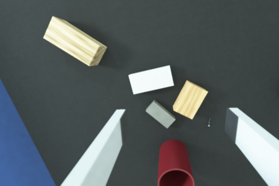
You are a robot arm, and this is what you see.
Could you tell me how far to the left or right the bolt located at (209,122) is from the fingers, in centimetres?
About 9.9 centimetres right.

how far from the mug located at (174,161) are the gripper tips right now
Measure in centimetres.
My estimate: 21.5 centimetres.

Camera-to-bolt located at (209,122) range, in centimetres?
Maybe 36.2 centimetres.

